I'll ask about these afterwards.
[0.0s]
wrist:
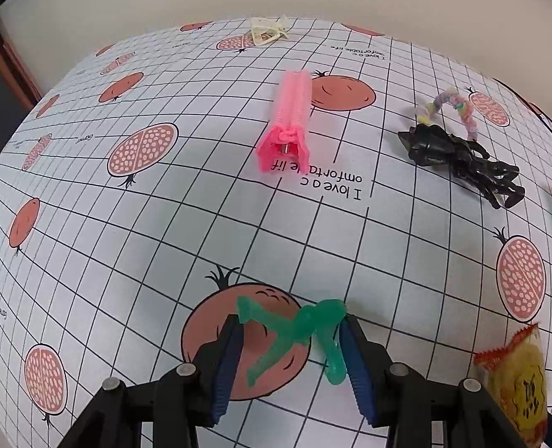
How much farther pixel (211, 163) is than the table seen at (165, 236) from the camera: 2.4 centimeters.
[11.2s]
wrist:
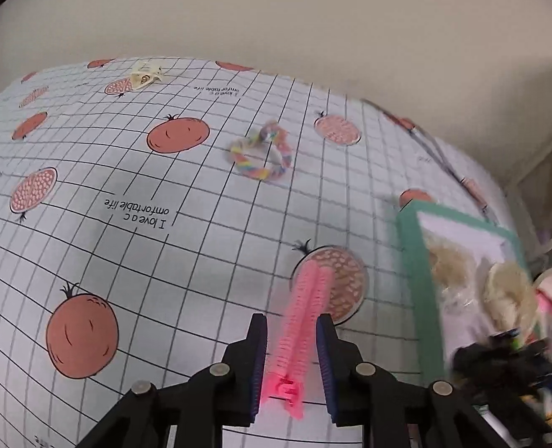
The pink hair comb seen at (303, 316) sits 15.2 centimeters from the camera.
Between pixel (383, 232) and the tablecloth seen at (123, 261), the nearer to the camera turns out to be the tablecloth seen at (123, 261).
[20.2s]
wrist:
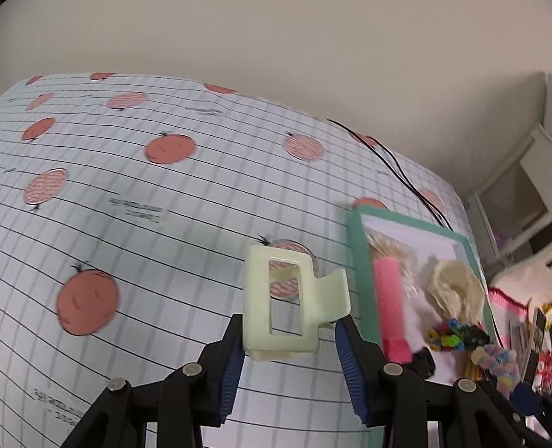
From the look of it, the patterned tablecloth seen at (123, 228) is 23.1 centimeters from the camera.
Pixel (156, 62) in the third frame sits 43.8 centimeters from the camera.
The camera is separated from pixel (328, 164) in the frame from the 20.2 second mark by 38.2 centimeters.
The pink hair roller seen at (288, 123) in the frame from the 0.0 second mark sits 15.7 centimeters from the camera.
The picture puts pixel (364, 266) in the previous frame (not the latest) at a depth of 21.1 centimeters.
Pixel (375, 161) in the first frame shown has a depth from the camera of 16.9 centimeters.
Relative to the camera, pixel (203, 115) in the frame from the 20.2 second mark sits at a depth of 37.6 centimeters.
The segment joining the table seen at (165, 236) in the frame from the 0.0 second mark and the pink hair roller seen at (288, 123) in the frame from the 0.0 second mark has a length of 10.7 centimeters.
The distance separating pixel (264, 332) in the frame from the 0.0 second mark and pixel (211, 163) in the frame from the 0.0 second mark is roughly 12.1 centimeters.
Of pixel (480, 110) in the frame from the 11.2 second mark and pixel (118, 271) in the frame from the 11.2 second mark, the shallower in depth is pixel (118, 271) in the frame from the 11.2 second mark.
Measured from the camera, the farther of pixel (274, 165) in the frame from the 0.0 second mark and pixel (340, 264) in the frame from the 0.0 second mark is pixel (274, 165) in the frame from the 0.0 second mark.
